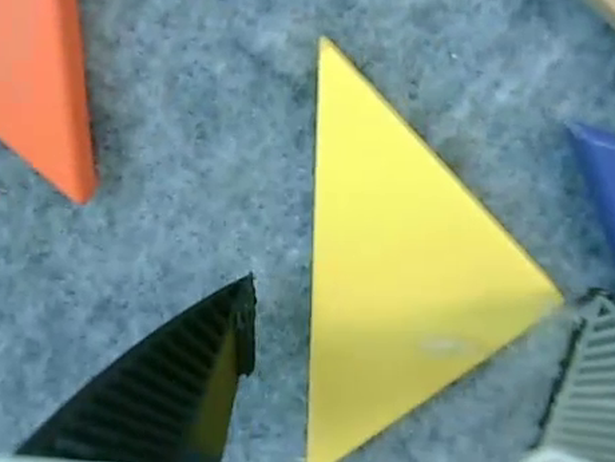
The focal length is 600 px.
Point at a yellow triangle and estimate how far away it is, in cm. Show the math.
Position in the image: (425, 288)
Opposite edges: (314, 256), (533, 263)
Apparent span = √((533 - 314)² + (263 - 256)²) = 219 px
Actual span ≈ 4.2 cm
Distance = focal length · actual span / apparent span = 600 · 4.2 / 219 = 11.5 cm
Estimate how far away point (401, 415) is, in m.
0.140
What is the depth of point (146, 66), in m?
0.112
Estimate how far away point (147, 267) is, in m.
0.128
